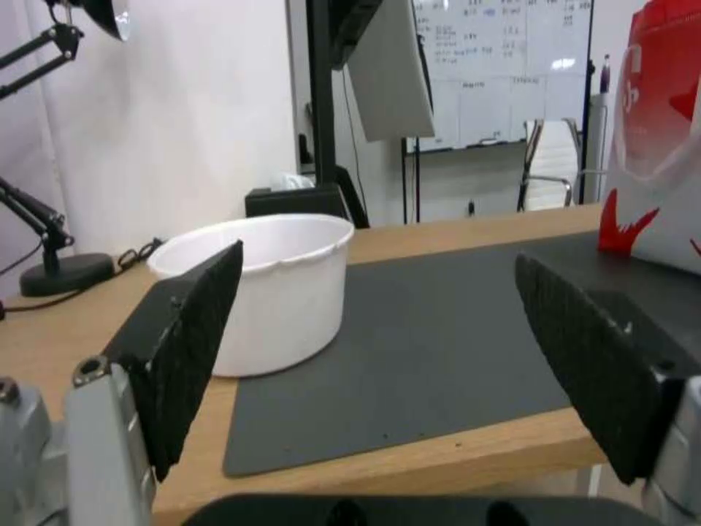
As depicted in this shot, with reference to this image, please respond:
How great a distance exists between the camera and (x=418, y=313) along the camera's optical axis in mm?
458

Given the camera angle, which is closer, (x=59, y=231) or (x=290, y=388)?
(x=290, y=388)

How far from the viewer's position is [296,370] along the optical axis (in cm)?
36.8

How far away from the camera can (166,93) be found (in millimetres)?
793

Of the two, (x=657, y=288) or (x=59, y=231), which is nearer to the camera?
(x=657, y=288)

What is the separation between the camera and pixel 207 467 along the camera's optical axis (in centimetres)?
27.4

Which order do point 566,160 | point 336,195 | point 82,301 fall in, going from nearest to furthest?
point 82,301 → point 336,195 → point 566,160

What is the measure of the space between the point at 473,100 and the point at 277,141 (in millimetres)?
2470

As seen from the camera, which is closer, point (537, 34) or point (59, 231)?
point (59, 231)

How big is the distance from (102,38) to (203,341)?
90.4 cm

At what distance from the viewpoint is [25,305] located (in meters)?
0.588

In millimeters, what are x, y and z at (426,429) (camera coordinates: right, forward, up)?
(63, 287, -101)

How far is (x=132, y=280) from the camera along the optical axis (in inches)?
26.33

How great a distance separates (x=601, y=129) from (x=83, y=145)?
3601 millimetres

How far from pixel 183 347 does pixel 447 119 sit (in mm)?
3031

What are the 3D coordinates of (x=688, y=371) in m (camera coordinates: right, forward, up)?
(0.068, 0.070, -0.016)

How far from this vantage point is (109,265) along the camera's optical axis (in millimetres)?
683

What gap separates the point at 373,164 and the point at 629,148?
2.573 metres

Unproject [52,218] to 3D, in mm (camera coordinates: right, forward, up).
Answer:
(-552, 654, 63)

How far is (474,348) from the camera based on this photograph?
38.0 centimetres

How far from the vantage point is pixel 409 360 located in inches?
14.55

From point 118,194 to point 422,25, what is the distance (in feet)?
8.159

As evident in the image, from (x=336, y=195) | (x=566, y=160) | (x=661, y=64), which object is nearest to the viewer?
(x=661, y=64)
